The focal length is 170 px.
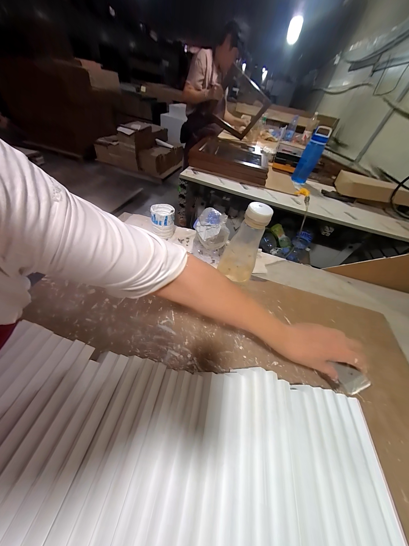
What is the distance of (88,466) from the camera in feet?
0.646

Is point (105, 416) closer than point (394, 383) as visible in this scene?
Yes

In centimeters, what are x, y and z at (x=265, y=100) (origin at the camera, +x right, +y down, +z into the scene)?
(54.9, -155.6, 156.2)

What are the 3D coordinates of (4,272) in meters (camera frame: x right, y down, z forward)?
(-0.183, -0.001, 0.159)

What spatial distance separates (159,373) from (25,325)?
225mm

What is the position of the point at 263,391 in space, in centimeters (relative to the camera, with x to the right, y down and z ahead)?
(9.3, 18.7, 27.4)

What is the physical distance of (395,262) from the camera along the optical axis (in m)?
0.513

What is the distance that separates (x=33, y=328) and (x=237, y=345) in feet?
1.151

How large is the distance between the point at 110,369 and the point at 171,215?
381 millimetres

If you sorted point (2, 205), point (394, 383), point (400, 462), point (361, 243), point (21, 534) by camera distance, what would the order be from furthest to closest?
1. point (361, 243)
2. point (394, 383)
3. point (400, 462)
4. point (21, 534)
5. point (2, 205)

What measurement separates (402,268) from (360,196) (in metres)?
0.789

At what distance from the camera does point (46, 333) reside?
272mm

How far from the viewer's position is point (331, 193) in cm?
109.5

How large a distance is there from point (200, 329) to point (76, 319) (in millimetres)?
239

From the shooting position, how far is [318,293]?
48.9 cm

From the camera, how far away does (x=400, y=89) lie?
1.293 metres

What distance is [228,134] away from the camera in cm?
178.0

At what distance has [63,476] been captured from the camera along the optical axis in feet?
0.623

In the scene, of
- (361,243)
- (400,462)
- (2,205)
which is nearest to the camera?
(2,205)

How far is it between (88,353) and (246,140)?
2401 mm

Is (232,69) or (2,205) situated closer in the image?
(2,205)

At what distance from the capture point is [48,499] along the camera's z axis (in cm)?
18.0

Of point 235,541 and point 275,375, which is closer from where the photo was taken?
point 235,541
